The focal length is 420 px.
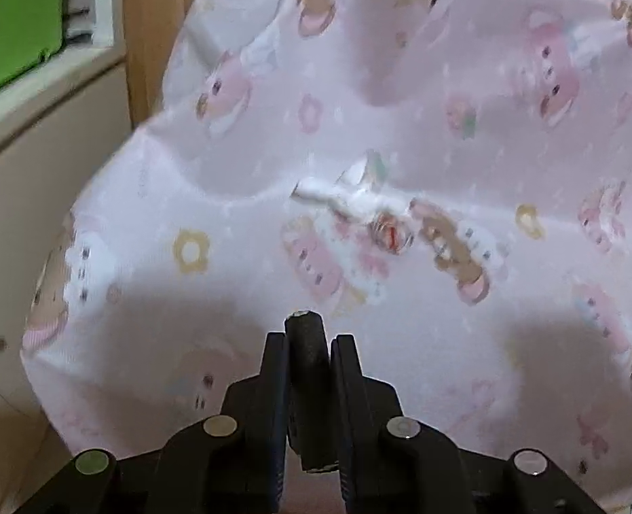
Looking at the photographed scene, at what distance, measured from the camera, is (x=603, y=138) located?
0.270 m

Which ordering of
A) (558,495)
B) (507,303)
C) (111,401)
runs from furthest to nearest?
1. (507,303)
2. (111,401)
3. (558,495)

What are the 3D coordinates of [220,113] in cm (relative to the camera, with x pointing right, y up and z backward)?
(-6.0, 8.9, -24.5)

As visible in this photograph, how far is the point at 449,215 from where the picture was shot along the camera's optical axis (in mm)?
309

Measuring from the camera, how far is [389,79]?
0.276 meters

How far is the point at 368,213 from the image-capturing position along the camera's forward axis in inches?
11.40

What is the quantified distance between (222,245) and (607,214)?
33.9 cm

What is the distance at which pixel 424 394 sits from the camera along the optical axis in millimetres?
198

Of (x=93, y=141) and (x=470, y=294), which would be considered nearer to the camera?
(x=470, y=294)

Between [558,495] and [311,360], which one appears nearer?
[558,495]

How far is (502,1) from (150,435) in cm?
33.6

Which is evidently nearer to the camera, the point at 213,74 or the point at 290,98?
the point at 213,74

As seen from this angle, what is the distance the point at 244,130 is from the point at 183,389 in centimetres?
16.1

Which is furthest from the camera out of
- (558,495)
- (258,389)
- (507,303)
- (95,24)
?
(95,24)

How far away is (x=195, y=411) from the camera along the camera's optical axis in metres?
0.178

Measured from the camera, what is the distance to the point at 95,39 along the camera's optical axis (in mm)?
466

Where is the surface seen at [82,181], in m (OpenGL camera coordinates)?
(-0.317, 0.099, -0.497)

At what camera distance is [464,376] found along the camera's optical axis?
0.208 meters

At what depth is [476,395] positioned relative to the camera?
0.200 m

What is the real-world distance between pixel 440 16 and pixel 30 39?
460mm

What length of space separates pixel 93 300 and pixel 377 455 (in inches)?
7.61

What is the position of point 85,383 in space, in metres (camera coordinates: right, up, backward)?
(-0.114, -0.064, -0.180)
